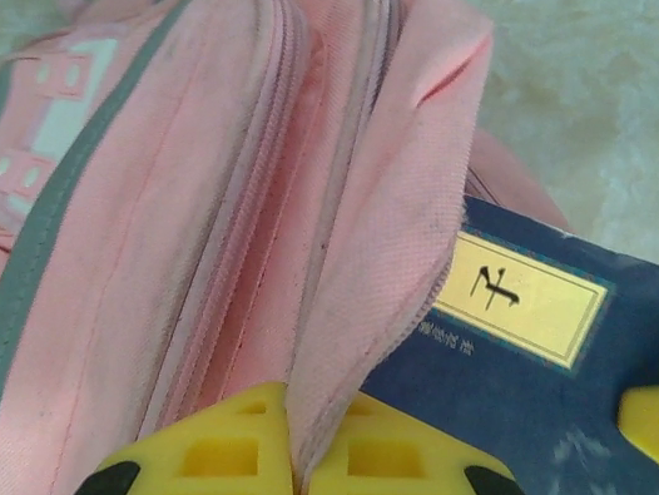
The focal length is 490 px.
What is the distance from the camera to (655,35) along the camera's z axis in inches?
17.53

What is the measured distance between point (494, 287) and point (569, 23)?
367 millimetres

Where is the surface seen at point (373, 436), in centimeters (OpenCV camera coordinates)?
(0.6, 2.8, 7.3)

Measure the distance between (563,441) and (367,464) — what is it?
127 mm

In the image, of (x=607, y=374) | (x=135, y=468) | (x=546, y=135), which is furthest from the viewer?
(x=546, y=135)

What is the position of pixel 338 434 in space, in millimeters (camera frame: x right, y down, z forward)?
(1, 27, 73)

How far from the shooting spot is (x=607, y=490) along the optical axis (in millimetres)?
168

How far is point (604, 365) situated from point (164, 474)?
0.161 meters

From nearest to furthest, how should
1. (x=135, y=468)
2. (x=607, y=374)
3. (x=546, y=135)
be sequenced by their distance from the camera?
(x=135, y=468)
(x=607, y=374)
(x=546, y=135)

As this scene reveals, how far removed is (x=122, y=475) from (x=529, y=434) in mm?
152

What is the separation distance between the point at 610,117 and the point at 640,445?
1.148ft

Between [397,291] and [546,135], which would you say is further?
[546,135]

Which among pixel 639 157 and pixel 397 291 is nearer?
pixel 397 291

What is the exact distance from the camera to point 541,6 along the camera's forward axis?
43.9cm

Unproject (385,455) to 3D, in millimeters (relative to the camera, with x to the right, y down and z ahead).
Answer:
(8, 30, 73)

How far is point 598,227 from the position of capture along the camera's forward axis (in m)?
0.415

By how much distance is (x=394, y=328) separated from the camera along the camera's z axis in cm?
7.2

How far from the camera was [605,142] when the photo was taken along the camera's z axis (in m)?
0.426

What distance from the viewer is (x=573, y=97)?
1.409 ft

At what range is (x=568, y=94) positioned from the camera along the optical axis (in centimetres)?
42.9

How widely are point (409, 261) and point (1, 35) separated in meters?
0.461

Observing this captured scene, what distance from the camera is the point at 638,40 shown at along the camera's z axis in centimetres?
44.3

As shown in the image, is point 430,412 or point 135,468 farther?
point 430,412
